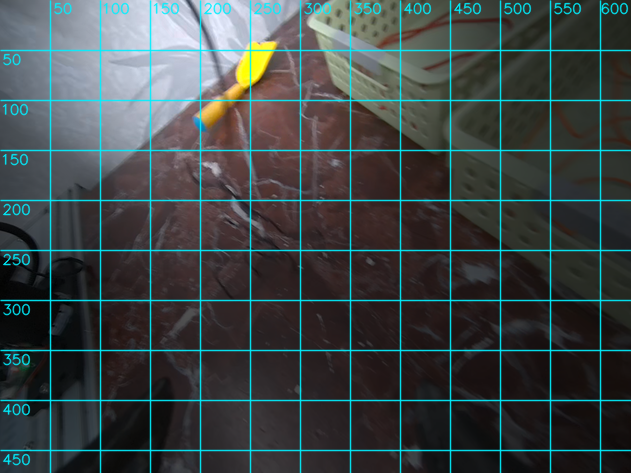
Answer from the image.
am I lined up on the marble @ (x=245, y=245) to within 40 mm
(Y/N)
N.
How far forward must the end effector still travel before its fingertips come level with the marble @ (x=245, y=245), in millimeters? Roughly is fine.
201 mm.
